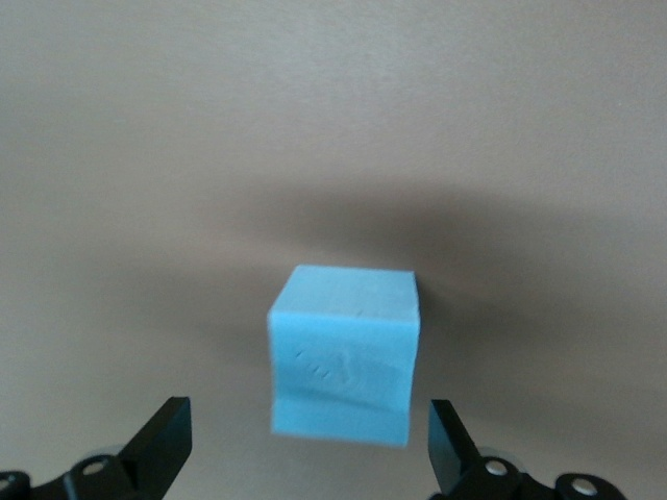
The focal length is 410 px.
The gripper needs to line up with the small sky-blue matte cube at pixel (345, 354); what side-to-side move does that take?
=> right 14 mm
